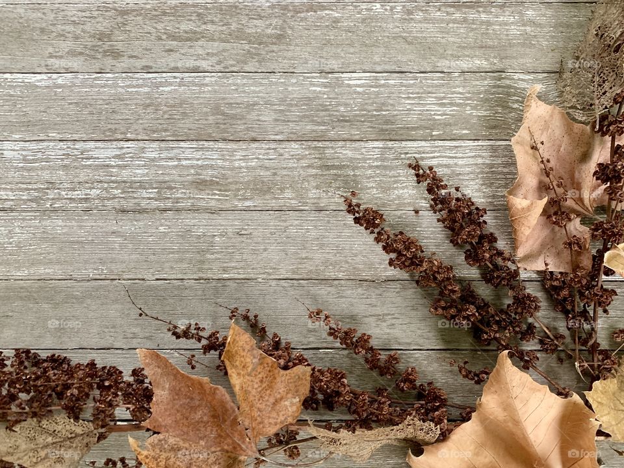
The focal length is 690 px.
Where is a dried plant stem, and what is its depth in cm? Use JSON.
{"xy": [554, 192], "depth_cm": 55.5}
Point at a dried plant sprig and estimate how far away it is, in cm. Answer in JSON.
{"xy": [447, 289], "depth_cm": 55.9}
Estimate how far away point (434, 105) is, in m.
0.594
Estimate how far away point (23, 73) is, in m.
0.599
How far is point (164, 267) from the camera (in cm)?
60.0
